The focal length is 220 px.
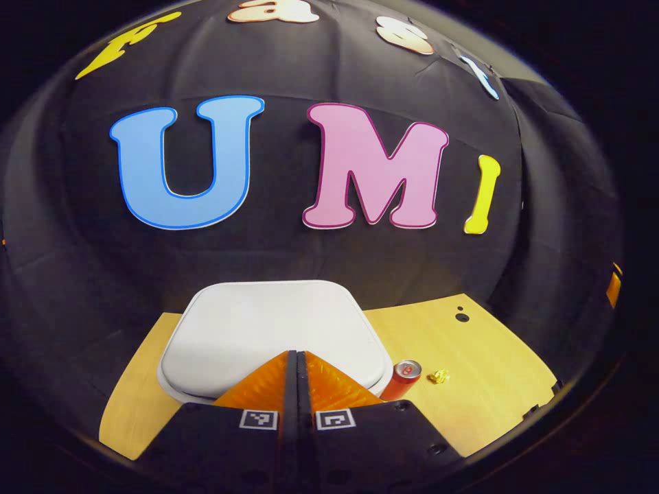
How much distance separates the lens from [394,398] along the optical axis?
0.35 meters

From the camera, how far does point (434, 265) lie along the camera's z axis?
66.3 cm

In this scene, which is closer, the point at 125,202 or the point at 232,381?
the point at 232,381

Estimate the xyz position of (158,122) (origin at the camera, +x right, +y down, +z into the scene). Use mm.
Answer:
(-314, -284, 258)

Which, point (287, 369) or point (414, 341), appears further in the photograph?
point (414, 341)

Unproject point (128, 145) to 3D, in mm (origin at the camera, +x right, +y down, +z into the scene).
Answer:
(-390, -247, 253)

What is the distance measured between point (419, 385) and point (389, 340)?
0.623ft

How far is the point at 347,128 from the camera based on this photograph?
15.15 inches

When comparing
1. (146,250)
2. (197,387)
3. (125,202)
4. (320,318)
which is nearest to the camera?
(197,387)

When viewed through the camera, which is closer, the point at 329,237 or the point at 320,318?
the point at 320,318

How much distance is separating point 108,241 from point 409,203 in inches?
30.33

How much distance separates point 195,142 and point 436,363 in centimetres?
81.7

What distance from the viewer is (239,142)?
34.4 cm

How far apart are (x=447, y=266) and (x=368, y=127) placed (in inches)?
22.19

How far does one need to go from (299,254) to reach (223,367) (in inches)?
15.27

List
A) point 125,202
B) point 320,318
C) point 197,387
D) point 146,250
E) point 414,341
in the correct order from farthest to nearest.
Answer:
point 414,341, point 146,250, point 125,202, point 320,318, point 197,387

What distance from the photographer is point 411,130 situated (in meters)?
0.41

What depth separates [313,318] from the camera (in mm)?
231

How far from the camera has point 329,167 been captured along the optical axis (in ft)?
1.38

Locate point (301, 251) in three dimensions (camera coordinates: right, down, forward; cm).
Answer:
(-6.5, 1.2, 51.2)

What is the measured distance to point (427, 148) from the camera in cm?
44.4

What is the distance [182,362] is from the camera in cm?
13.0

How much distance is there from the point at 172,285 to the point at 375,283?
1.899 ft
